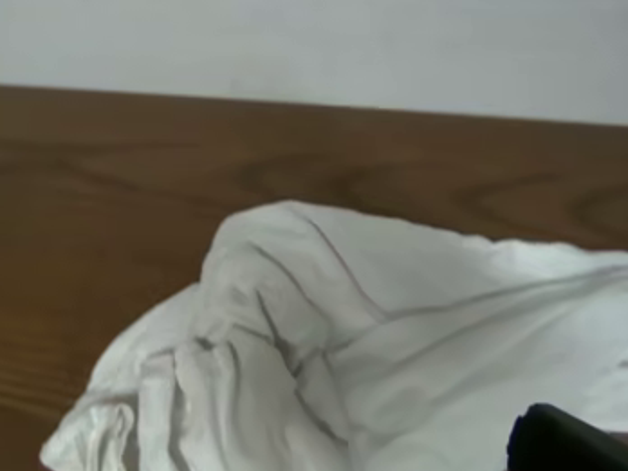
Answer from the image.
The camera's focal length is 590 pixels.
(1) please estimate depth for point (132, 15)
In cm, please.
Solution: ~53 centimetres
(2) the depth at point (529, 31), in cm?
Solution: ~51 centimetres
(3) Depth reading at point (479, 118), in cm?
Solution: ~59 centimetres
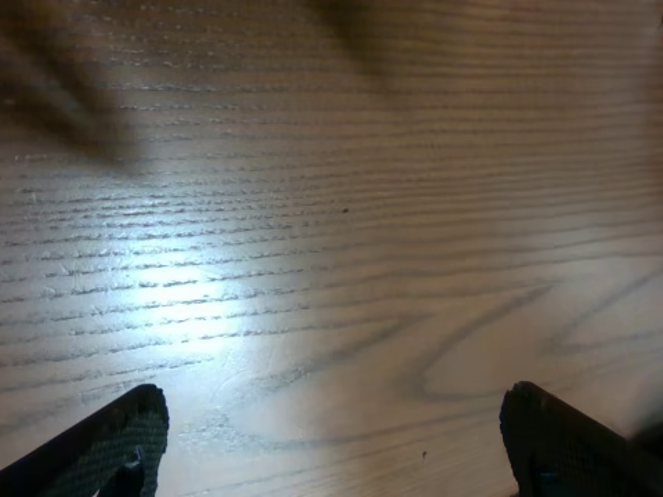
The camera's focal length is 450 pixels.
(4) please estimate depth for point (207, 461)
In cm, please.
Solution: ~20 centimetres
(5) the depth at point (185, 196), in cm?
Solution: ~14 centimetres
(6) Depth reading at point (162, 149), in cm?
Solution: ~13 centimetres
